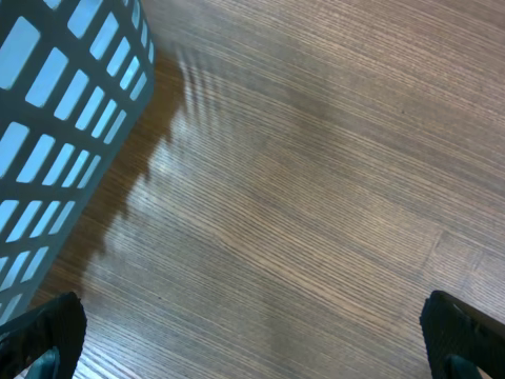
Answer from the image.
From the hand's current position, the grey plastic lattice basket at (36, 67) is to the left.
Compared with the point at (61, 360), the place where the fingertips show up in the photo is higher.
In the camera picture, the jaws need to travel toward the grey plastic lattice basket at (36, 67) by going up.
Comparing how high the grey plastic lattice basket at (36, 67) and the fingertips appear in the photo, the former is higher.
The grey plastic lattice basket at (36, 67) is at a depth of 0.139 meters.
